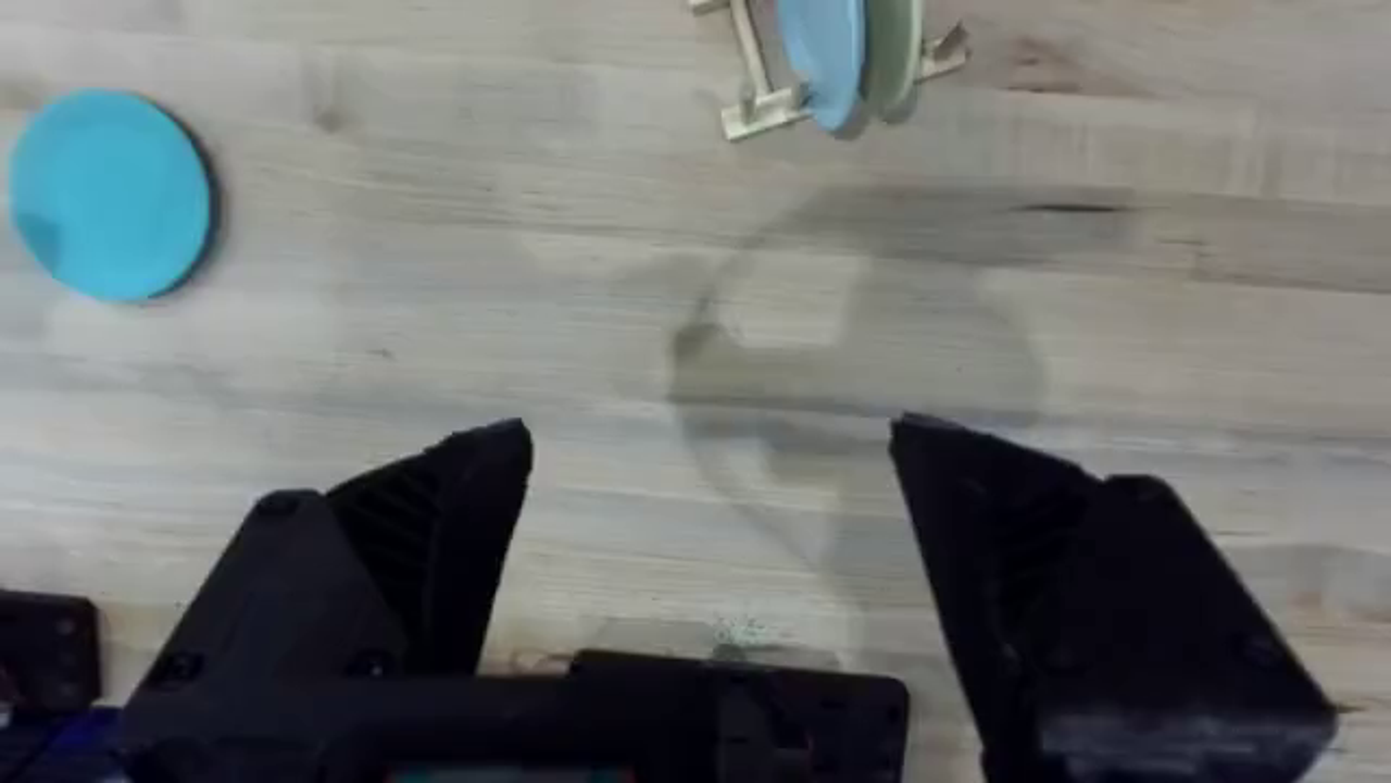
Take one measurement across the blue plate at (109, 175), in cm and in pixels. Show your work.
Real span ~ 11.4 cm
Edge pixels: (110, 92), (110, 299)
Span in the image = 299 - 92 = 207 px
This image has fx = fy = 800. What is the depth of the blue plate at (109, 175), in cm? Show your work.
Depth = focal length * real span / span in the image = 800 * 11.4 / 207 = 44.1 cm
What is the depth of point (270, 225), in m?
0.448
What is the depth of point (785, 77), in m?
0.420
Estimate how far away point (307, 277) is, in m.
0.451
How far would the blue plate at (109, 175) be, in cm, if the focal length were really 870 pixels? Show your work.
Depth = focal length * real span / span in the image = 870 * 11.4 / 207 = 47.9 cm
